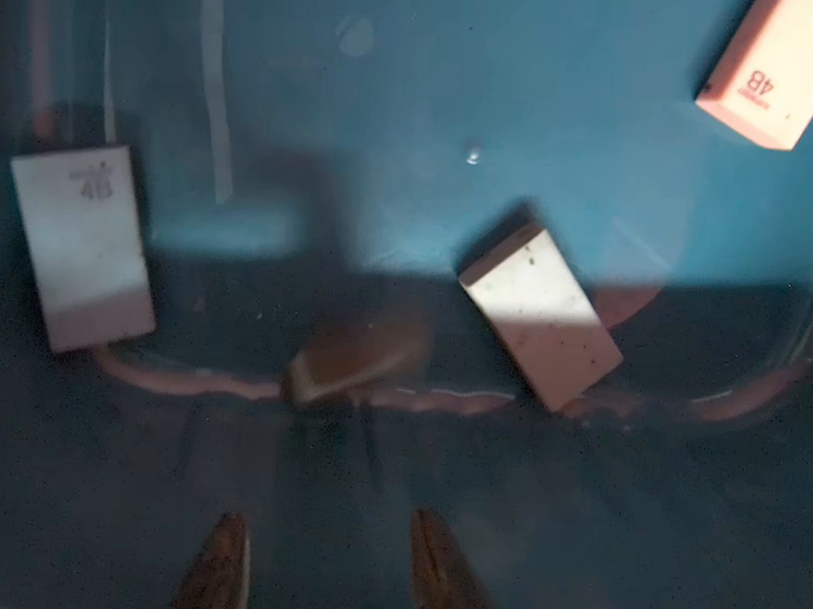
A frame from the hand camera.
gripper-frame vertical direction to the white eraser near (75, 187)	up
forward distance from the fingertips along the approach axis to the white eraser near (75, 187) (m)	0.052
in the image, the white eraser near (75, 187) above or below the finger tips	above
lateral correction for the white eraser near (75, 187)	left
